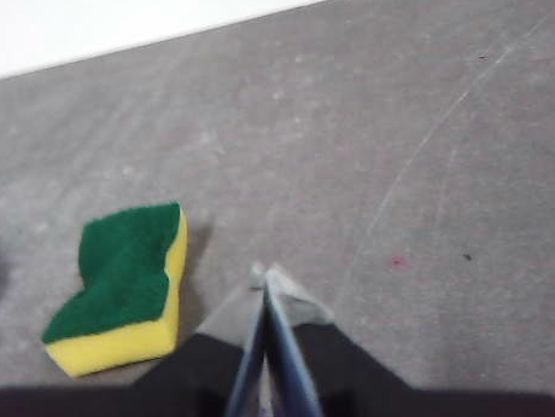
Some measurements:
What's the depth to the point at column 122, row 142? Roughly is fine. roughly 52cm
Q: distance between the point at column 186, row 184 and the point at column 287, row 190? Roughly is fine. roughly 9cm
Estimate how far the point at column 146, row 120 lies from the point at column 196, row 372 in the physical scene. Roughly is fine. roughly 49cm
Figure out whether the point at column 186, row 184 or the point at column 308, row 300 is nearer the camera. the point at column 308, row 300
